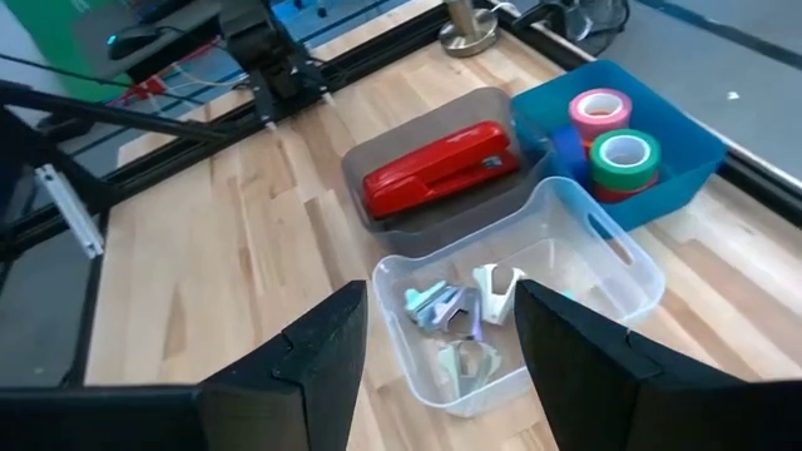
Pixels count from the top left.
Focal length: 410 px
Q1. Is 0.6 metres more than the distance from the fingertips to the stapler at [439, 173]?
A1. yes

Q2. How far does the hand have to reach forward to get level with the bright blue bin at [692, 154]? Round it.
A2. About 28 centimetres along the axis.

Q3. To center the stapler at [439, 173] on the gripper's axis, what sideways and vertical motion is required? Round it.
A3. Go 2 centimetres right and 5 centimetres down.

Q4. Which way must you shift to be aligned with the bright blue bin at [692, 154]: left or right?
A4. Right, that's it.

